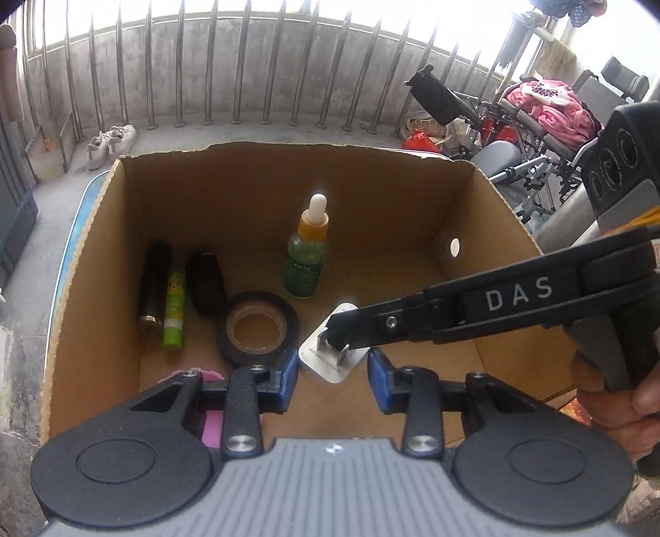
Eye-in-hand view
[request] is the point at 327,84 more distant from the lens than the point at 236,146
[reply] Yes.
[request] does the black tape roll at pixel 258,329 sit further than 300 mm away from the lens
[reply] No.
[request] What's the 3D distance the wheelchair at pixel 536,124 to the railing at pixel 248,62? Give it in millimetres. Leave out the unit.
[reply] 1252
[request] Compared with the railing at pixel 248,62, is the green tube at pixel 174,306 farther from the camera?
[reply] No.
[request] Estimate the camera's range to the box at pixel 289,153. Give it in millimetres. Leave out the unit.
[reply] 212
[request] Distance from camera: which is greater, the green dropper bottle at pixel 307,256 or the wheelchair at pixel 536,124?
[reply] wheelchair
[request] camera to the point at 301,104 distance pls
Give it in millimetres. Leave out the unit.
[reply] 1348
